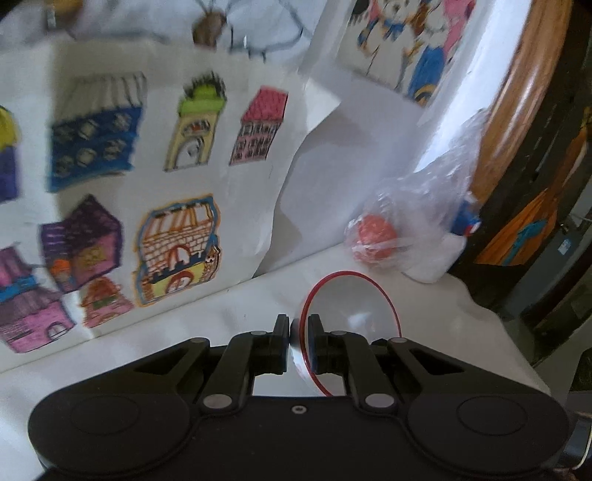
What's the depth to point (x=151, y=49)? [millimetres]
approximately 95 mm

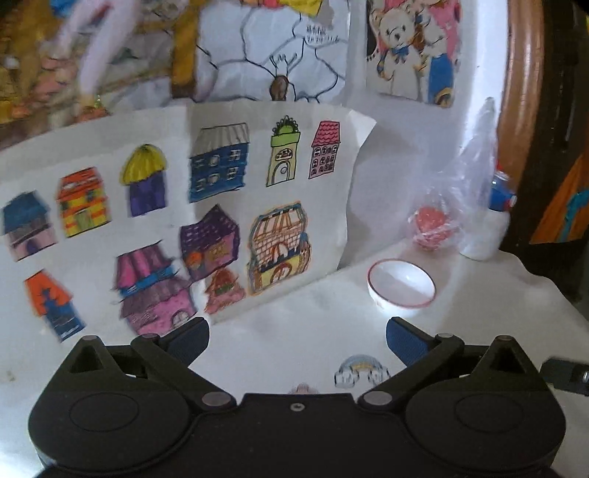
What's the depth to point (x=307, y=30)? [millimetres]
approximately 182 mm

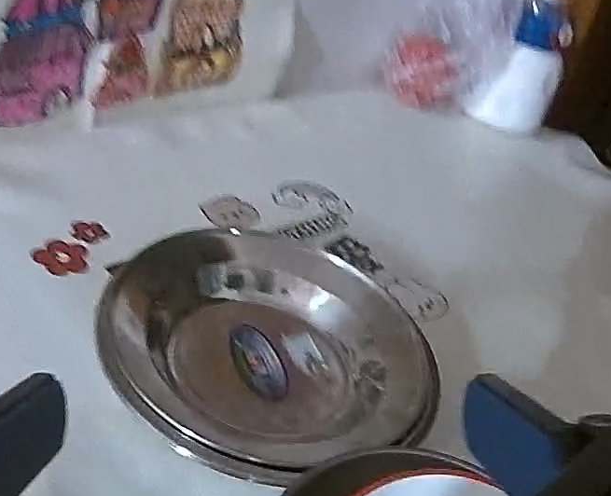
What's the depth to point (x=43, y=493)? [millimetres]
approximately 250 mm

